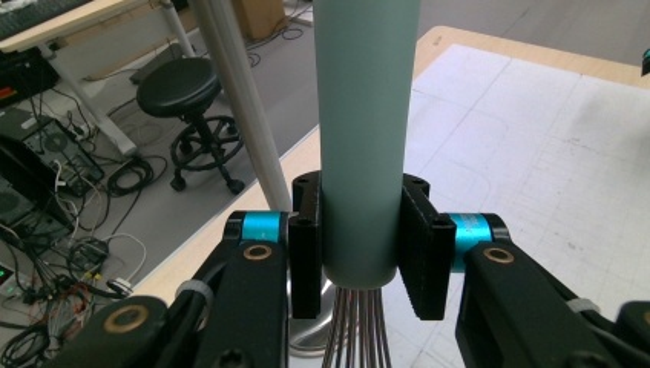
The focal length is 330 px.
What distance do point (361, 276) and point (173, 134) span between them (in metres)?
1.851

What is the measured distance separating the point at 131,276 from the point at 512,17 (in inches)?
96.20

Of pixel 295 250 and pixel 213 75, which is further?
pixel 213 75

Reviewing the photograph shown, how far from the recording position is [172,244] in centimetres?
130.3

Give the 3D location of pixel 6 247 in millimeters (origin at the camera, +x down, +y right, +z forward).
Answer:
(232, -1164, 1209)

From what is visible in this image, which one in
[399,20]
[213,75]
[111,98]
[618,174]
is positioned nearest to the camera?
[399,20]

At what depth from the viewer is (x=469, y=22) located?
2.032 m

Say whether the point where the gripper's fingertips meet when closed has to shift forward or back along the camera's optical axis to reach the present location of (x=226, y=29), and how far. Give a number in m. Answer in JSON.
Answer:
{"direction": "forward", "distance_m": 0.054}

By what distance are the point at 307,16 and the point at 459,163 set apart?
2164 millimetres

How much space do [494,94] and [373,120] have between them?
0.626 metres

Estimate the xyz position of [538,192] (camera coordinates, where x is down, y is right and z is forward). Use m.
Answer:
(0.012, 0.298, 0.462)

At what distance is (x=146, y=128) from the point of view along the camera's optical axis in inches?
70.78

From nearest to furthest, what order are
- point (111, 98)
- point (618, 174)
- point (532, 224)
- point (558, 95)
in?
point (532, 224) < point (618, 174) < point (558, 95) < point (111, 98)

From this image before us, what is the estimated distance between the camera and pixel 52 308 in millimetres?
1162

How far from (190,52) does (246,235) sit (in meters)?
2.063

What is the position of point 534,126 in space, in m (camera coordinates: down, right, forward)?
(-0.095, 0.344, 0.544)

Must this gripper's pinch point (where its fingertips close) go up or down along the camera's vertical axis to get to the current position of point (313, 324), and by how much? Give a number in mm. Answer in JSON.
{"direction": "down", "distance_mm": 150}

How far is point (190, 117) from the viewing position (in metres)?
1.191

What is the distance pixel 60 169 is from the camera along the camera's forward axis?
1.319m

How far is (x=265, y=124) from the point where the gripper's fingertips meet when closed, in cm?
11.5

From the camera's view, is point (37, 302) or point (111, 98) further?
point (111, 98)

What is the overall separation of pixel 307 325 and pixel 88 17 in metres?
1.368

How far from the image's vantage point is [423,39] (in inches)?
30.80

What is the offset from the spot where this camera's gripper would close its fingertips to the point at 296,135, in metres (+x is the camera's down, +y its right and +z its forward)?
(-0.238, -0.145, 1.471)

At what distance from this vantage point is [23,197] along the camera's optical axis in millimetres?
1145

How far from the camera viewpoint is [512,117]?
564 mm
